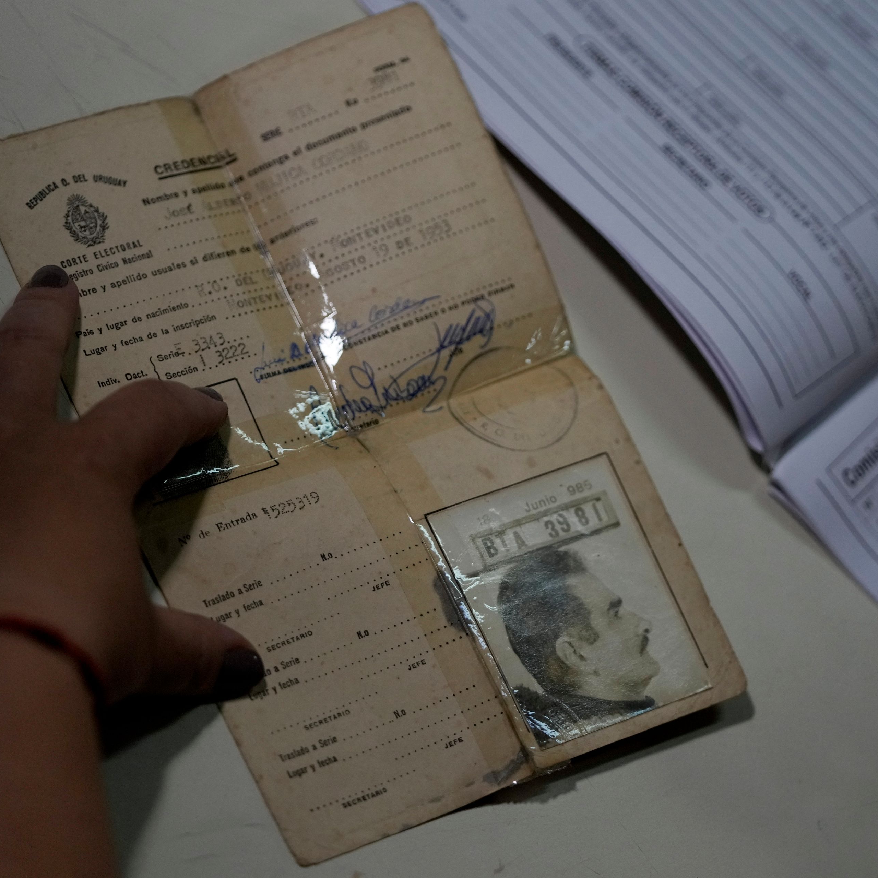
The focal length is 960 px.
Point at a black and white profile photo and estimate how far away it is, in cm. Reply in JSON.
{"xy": [571, 602], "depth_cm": 23.6}
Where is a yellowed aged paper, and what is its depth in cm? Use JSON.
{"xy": [274, 490], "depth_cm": 23.1}
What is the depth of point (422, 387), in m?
0.25
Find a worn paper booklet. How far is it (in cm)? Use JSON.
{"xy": [369, 428], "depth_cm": 24.3}
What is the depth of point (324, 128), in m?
0.25
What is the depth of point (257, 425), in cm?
23.5
